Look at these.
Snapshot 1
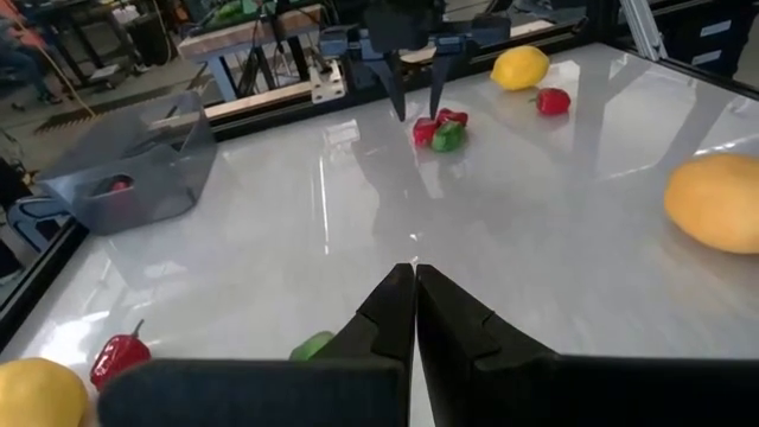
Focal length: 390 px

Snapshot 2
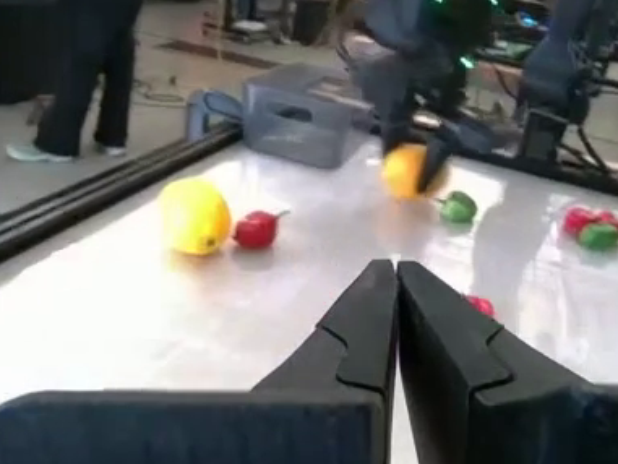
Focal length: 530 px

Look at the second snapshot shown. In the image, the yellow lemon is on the left.
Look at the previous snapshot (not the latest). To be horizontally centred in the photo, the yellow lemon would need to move left.
